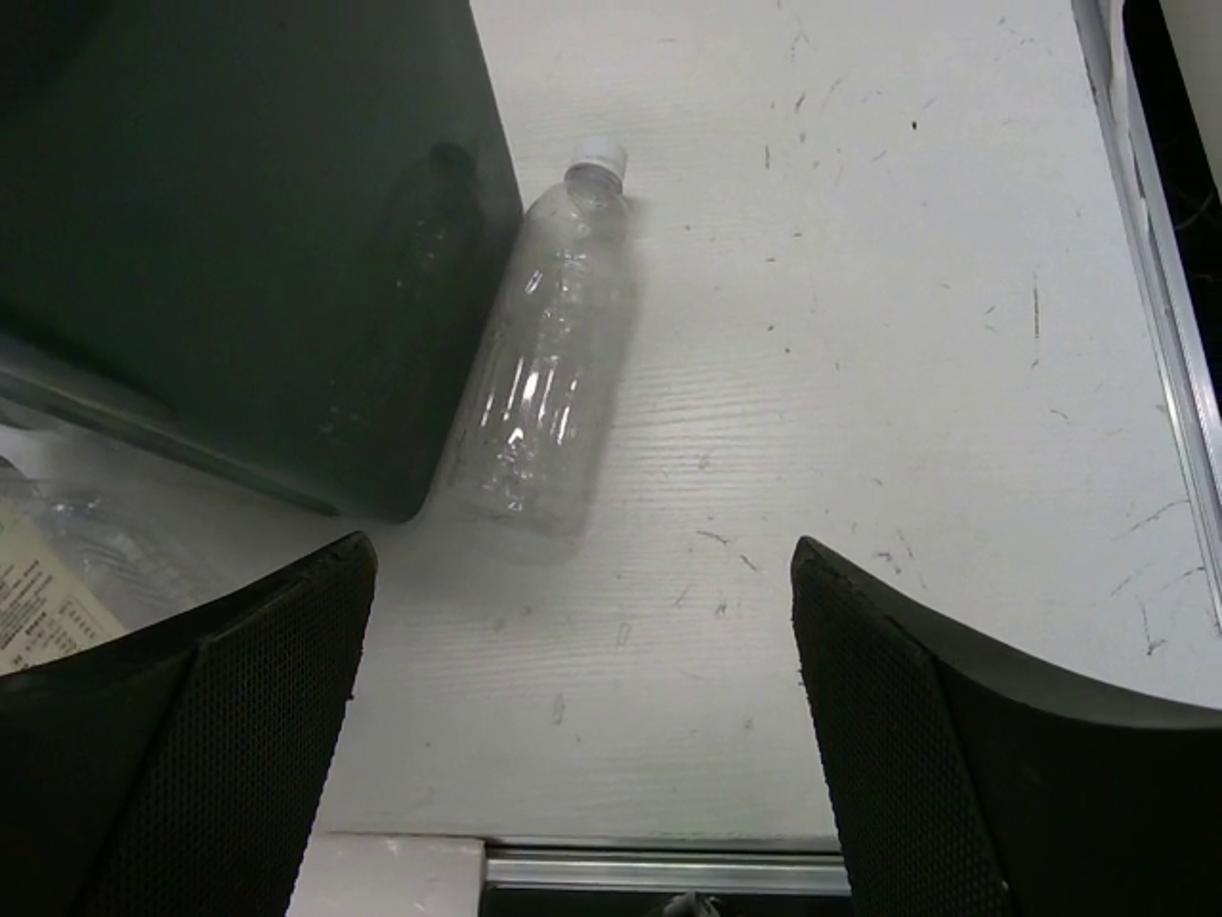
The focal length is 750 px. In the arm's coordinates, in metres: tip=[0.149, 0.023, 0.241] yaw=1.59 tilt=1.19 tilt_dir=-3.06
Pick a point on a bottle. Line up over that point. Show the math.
Bottle: pixel (541, 392)
Going straight down, the gripper lands at: (661, 639)
Offset right in the image: about -0.061 m
Offset up in the image: about 0.124 m
Image right, in the arm's axes = (cos(yaw), sin(yaw)) = (cos(1.59), sin(1.59)) = (-0.019, 1.000)
Image up, in the arm's axes = (-sin(yaw), cos(yaw)) = (-1.000, -0.019)
Move = offset right * image right + offset up * image up = -0.061 * (-0.019, 1.000) + 0.124 * (-1.000, -0.019) = (-0.123, -0.063) m
Target = tip + move = (0.149, 0.023) + (-0.123, -0.063) = (0.026, -0.040) m
Length of the move = sqrt((-0.123)^2 + (-0.063)^2) = 0.138 m
Lined up before the move (within 0.02 m)? 0.138 >= 0.02, so no
